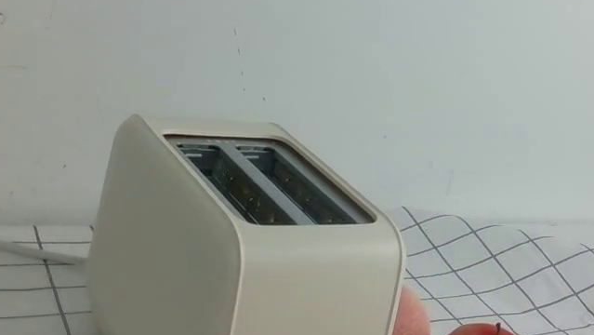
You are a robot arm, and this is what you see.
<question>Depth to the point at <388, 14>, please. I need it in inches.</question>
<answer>The point at <388, 14> has a depth from the camera of 34.5 in.</answer>
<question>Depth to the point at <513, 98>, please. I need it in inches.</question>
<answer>The point at <513, 98> has a depth from the camera of 38.8 in.</answer>
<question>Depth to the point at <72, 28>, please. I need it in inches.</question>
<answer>The point at <72, 28> has a depth from the camera of 30.2 in.</answer>
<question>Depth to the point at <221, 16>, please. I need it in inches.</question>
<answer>The point at <221, 16> has a depth from the camera of 31.9 in.</answer>
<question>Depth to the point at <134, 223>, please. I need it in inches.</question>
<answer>The point at <134, 223> has a depth from the camera of 22.7 in.</answer>
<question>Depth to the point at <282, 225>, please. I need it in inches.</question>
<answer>The point at <282, 225> has a depth from the camera of 18.7 in.</answer>
